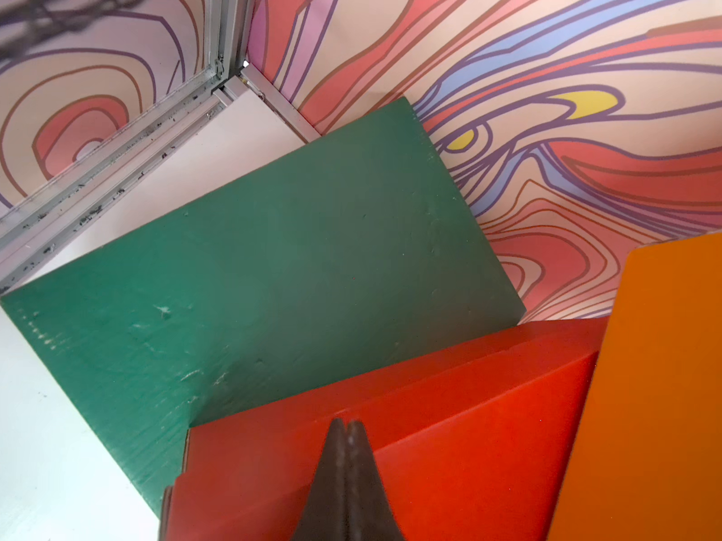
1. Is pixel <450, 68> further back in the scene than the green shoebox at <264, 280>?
yes
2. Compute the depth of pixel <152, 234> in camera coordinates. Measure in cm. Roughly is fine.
18 cm
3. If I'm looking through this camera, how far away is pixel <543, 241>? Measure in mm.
370 mm
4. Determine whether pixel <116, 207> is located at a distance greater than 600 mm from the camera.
no
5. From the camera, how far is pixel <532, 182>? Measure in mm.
324 mm
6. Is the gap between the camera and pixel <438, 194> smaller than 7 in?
no
